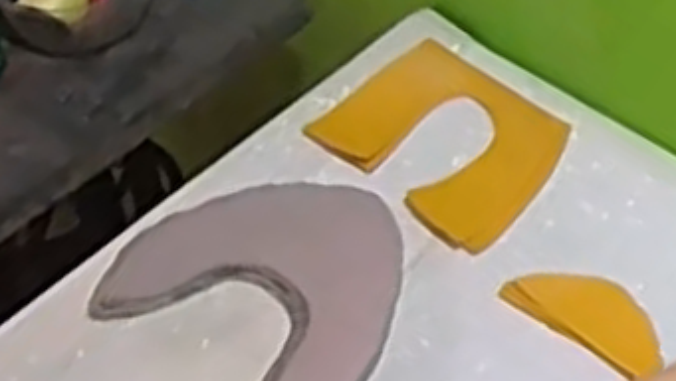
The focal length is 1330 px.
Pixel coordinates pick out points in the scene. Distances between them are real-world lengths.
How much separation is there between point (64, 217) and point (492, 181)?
0.574 meters

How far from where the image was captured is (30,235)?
1.306 meters

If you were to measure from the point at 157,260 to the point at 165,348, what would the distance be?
5.6cm

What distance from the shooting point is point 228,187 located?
866 millimetres

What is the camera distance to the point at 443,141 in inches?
35.16

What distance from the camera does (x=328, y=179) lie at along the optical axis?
0.867 metres

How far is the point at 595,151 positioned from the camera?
2.876ft

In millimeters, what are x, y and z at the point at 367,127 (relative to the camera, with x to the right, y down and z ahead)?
(20, -42, 907)

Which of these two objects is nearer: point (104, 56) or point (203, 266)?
point (203, 266)

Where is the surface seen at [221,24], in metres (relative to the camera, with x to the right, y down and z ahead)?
(-0.086, -0.123, 1.007)

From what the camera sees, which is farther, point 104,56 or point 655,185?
point 104,56

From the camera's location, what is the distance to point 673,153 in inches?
34.79

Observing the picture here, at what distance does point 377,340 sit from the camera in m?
0.801

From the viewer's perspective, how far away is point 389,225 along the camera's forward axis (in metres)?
0.849

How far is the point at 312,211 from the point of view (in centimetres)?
85.7

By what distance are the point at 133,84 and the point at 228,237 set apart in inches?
7.09

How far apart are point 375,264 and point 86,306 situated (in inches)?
6.87

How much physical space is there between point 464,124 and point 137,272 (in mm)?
238

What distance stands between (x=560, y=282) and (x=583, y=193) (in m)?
0.075

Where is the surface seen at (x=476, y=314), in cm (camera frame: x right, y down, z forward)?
(8.4, 7.5, 80.8)

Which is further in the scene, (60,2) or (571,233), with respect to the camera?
(60,2)
